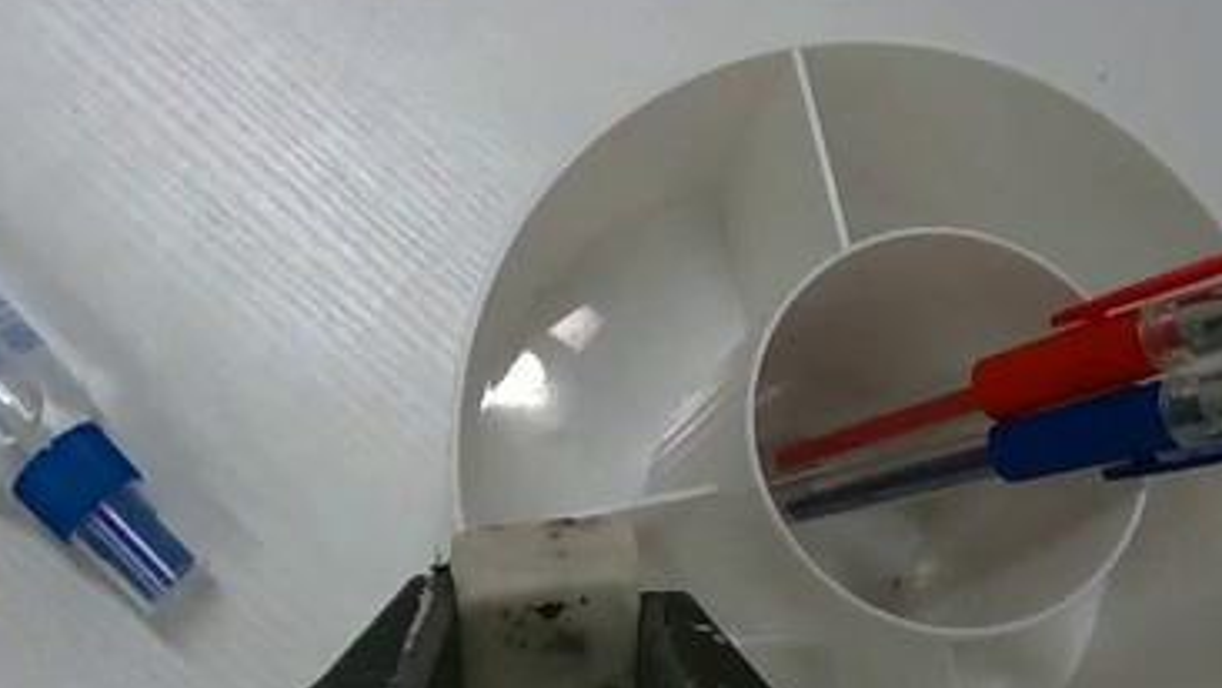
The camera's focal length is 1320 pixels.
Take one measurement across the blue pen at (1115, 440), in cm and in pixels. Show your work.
True span: about 1.2 cm
Endpoints: (1105, 395), (1124, 476)
Span in the image = sqrt((1124 - 1105)^2 + (476 - 395)^2) = 83 px
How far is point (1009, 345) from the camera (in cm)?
21.0
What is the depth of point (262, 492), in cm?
30.1
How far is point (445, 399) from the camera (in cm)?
30.8
